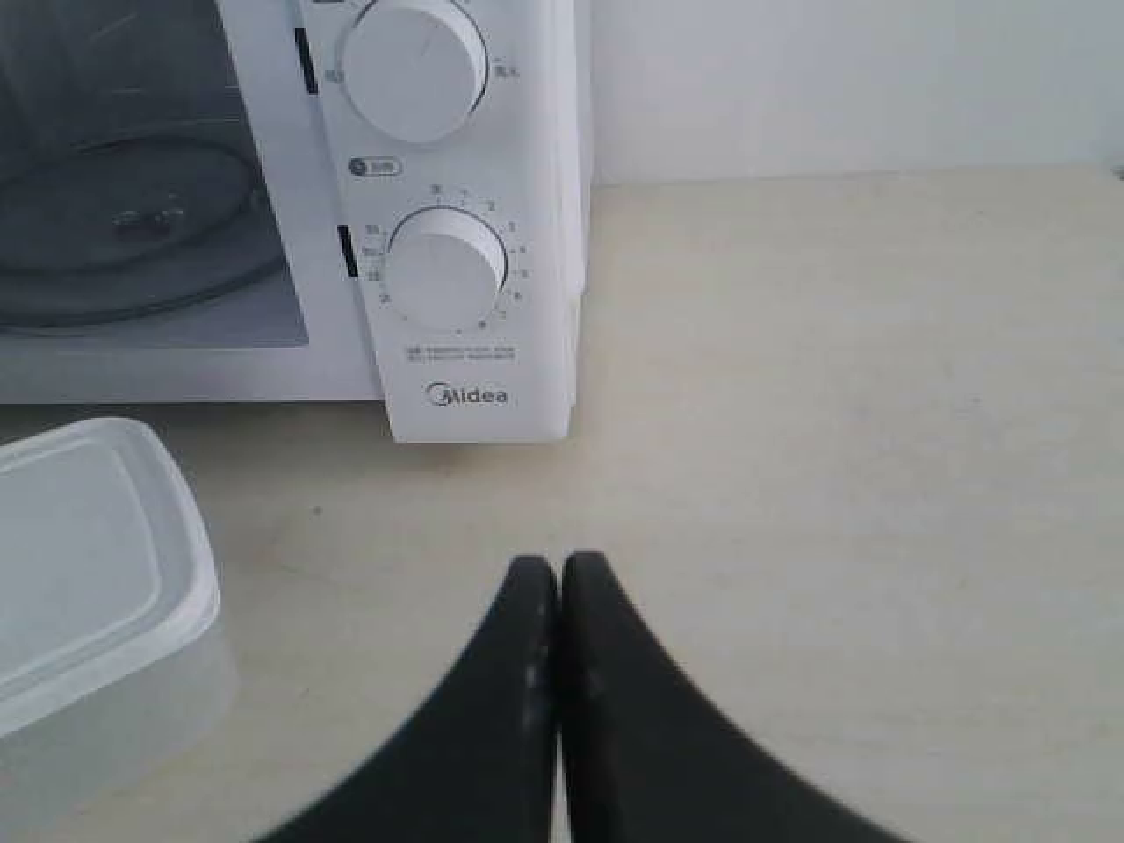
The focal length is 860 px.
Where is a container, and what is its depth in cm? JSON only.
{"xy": [115, 657], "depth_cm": 26.0}
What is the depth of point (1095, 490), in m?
0.373
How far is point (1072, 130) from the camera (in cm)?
62.6
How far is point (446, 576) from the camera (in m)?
0.355
